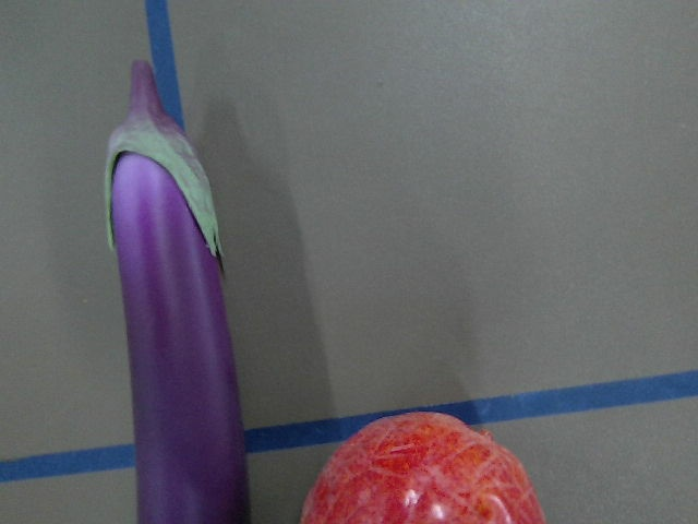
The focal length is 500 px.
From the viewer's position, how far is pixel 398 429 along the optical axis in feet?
0.518

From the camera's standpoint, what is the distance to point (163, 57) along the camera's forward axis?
0.723ft

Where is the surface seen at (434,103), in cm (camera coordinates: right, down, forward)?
(3.5, -6.5, 20.8)

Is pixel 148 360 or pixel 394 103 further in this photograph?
pixel 394 103

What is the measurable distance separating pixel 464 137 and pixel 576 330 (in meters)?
0.089

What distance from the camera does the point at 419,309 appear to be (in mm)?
206

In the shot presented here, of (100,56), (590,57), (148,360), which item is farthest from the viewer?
(100,56)

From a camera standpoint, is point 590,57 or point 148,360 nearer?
point 148,360

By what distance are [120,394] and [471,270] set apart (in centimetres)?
15.9

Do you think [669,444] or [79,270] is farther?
[79,270]

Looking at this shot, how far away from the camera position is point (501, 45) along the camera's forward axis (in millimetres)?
206

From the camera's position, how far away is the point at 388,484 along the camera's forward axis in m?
0.145

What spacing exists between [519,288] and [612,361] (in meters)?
0.045

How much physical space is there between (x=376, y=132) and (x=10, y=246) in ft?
0.559

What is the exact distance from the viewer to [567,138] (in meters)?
0.202

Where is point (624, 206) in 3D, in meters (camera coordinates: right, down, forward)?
(0.109, -0.021, 0.199)

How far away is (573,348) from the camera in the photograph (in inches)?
7.83

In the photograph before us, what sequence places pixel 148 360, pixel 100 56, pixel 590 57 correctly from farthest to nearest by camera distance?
pixel 100 56
pixel 590 57
pixel 148 360

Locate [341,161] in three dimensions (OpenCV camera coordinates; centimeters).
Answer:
(-0.3, -4.2, 21.1)

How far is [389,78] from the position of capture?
0.210 metres

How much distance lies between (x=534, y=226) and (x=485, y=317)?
4.1 cm

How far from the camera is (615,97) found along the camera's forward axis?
200mm

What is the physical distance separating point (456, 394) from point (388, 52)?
0.471 ft
